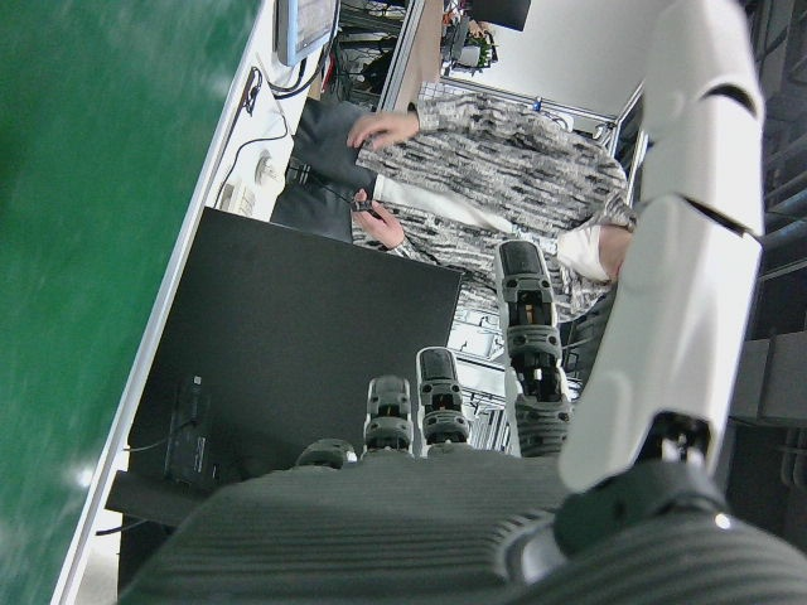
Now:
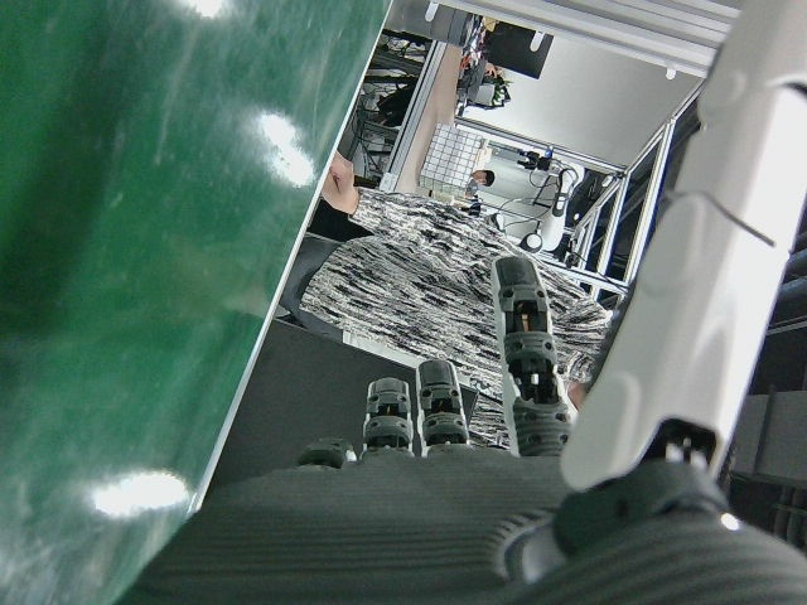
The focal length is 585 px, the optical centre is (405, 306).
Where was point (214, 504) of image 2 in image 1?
on the gripper
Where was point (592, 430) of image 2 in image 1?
on the gripper
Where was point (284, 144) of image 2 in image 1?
out of view
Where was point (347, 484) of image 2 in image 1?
on the gripper
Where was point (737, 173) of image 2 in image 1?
moved
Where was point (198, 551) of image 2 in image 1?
on the gripper
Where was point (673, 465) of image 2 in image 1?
on the gripper
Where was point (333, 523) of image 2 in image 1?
on the gripper
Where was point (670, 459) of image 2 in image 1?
on the gripper
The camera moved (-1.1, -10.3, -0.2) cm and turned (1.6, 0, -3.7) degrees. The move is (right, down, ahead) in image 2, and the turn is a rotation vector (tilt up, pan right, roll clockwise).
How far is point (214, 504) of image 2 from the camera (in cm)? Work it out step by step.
In image 1: it moves with the camera, so can't triangulate
Estimated depth: about 8.8 cm
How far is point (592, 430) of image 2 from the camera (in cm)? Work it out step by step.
In image 1: it moves with the camera, so can't triangulate
Estimated depth: about 7.7 cm
